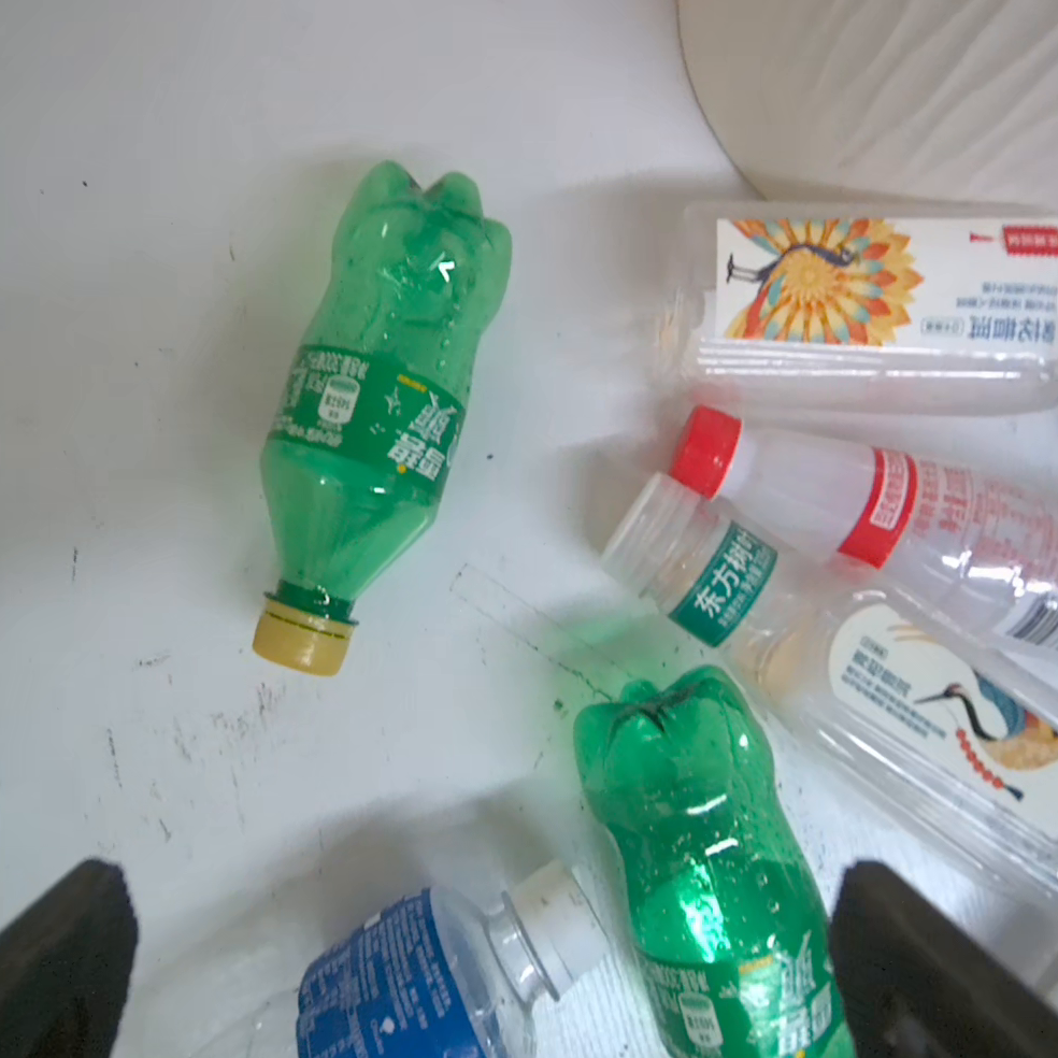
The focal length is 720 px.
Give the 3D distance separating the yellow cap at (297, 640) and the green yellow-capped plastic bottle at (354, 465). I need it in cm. About 5.5 cm.
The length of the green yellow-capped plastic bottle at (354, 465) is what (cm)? About 16.0 cm.
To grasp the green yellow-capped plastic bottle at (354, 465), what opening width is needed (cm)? About 5.8 cm.
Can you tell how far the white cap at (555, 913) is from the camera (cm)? About 22.0 cm.
